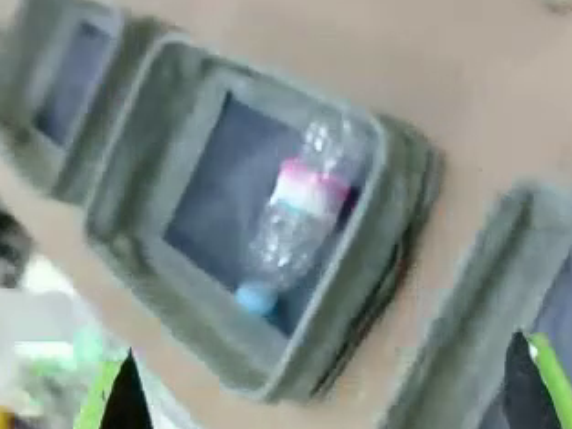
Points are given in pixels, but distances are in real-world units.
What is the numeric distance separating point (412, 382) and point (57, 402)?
68.0 centimetres

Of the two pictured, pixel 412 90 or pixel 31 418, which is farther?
pixel 31 418

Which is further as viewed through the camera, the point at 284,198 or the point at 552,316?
the point at 284,198

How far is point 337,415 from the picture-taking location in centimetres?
49.9

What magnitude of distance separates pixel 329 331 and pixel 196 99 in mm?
290

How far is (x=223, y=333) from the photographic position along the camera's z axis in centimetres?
57.1

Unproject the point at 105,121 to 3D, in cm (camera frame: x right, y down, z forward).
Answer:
(-18.8, -9.6, 67.2)

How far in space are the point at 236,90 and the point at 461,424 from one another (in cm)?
36.6

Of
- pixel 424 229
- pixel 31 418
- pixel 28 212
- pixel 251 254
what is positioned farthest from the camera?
pixel 31 418

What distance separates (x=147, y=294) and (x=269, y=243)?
0.422 feet

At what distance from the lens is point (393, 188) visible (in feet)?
1.460

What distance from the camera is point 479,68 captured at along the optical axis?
48.0 centimetres

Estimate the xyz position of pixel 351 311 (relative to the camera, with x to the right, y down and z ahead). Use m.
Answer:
(0.047, 0.070, 0.474)

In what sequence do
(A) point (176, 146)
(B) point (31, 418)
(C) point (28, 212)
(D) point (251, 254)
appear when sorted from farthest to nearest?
(B) point (31, 418) → (C) point (28, 212) → (A) point (176, 146) → (D) point (251, 254)

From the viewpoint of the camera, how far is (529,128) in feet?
1.464

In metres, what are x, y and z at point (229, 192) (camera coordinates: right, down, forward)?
(-0.052, -0.020, 0.610)

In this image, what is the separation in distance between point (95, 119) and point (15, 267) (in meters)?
2.168

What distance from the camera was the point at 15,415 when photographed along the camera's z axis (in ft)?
3.208

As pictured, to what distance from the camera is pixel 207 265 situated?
0.609m

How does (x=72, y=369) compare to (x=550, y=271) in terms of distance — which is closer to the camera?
(x=550, y=271)

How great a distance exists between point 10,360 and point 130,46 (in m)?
0.501

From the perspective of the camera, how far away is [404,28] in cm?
53.1

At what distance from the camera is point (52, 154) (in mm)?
830
